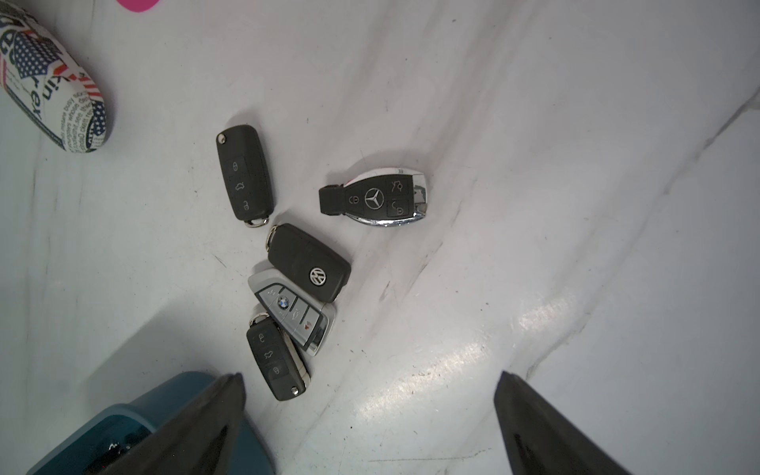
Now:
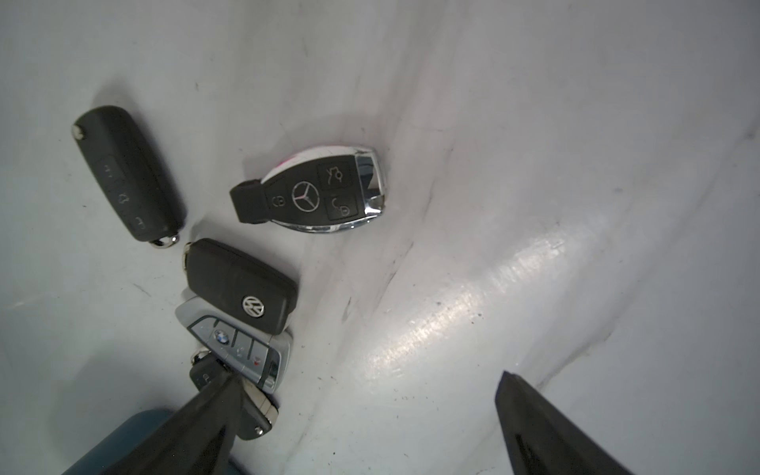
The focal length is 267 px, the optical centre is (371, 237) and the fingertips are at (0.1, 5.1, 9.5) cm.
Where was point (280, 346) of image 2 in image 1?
[329, 314]
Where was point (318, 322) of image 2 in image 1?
[359, 300]
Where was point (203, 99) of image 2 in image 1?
[308, 128]
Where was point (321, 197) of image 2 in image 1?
[385, 200]
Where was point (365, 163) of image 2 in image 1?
[418, 181]
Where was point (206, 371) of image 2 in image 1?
[262, 331]
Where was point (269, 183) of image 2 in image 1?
[350, 186]
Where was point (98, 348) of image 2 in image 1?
[163, 310]
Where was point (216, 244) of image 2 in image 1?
[295, 228]
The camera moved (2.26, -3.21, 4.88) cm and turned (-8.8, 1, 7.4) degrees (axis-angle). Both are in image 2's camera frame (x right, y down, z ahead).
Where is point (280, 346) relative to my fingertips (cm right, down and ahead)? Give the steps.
In image 1: (329, 314)
Lens distortion: small
With the camera's turn undone = (329, 314) rotated by (8.8, -1, -7.4) degrees = (333, 276)
Disparity in y = 276 - 346 = -70 px
Pixels from centre = 276 - 237 = 39 px
Depth = (focal length * move down - pixels from centre * move ahead) / disparity = (267 * (-3.21) - 39 * 4.88) / (-70) = (-857.07 - 190.32) / (-70) = -1047.39 / (-70) = 15.0 cm
Right of the camera: about -5.2 cm
Down from the camera: about 5.7 cm
From the fingertips = (right, down, depth) - fingertips = (-5.2, 5.7, 15.0) - (0.1, 5.1, 9.5) = (-5.3, 0.6, 5.5) cm
Is that point where the fingertips would close? no
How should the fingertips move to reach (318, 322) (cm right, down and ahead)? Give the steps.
In image 1: (359, 300)
Lens distortion: small
With the camera's turn undone = (359, 300) rotated by (8.8, -1, -7.4) degrees = (360, 259)
Disparity in y = 259 - 322 = -63 px
Pixels from centre = 259 - 237 = 22 px
Depth = (focal length * move down - pixels from centre * move ahead) / disparity = (267 * (-3.21) - 22 * 4.88) / (-63) = (-857.07 - 107.36) / (-63) = -964.43 / (-63) = 15.3 cm
Right of the camera: about -3.1 cm
Down from the camera: about 4.6 cm
From the fingertips = (right, down, depth) - fingertips = (-3.1, 4.6, 15.3) - (0.1, 5.1, 9.5) = (-3.2, -0.5, 5.8) cm
Is that point where the fingertips would close? no
